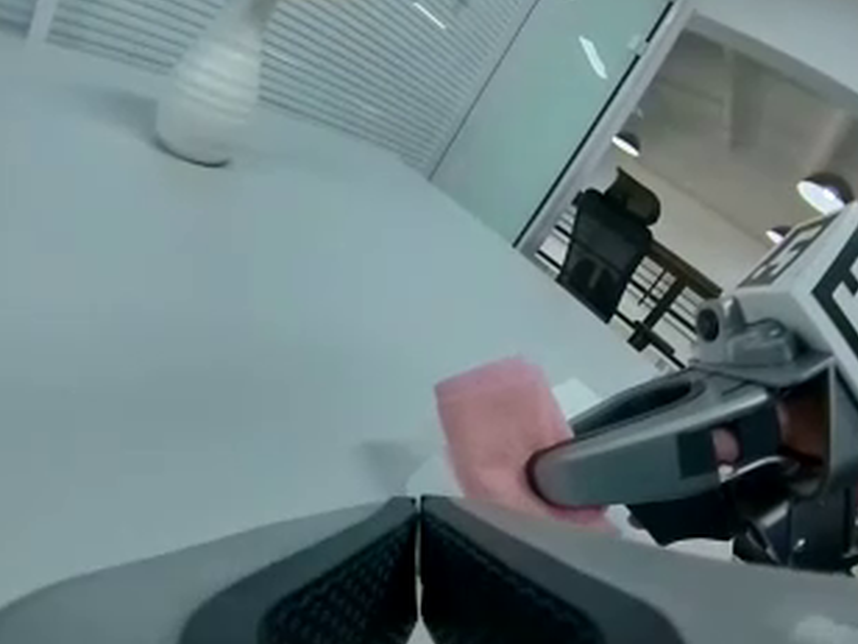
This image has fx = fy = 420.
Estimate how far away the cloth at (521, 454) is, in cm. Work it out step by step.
Real size ≈ 5.5 cm
Opposite edges: (457, 481), (571, 434)
Size in pixels = sqrt((571 - 457)^2 + (481 - 434)^2) = 123 px
Distance from the camera = focal length * real size / size in pixels = 420 * 5.5 / 123 = 18.8 cm
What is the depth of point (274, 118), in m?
0.773
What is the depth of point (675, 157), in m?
3.745
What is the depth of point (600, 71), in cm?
179.5
